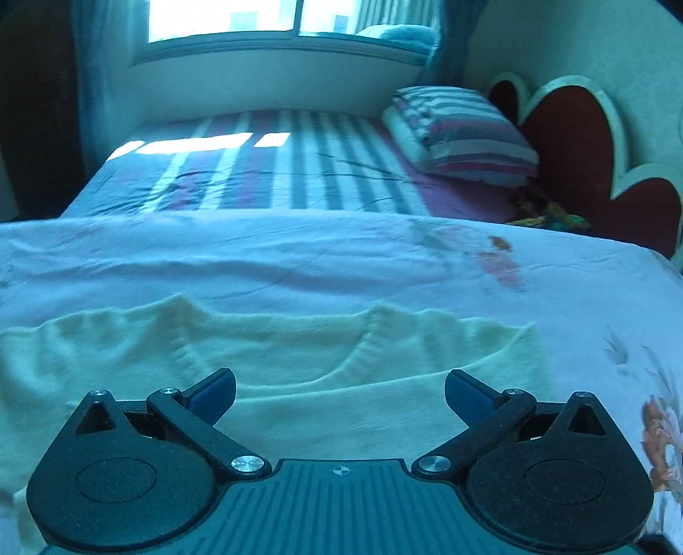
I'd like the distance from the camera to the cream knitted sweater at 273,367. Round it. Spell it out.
twenty centimetres
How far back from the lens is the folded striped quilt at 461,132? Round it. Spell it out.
one hundred one centimetres
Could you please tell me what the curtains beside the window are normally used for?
They are normally used to block light and give privacy.
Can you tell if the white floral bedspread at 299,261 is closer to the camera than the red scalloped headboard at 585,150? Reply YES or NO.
YES
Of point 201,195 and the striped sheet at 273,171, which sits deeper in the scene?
the striped sheet at 273,171
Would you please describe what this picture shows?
A black two-fingered gripper is held over a pale knitted top on a white floral bedspread, with a striped bed, a red scalloped headboard and a bright window behind.
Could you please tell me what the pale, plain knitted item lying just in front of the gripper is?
It is a pale knitted top, such as a sweater.
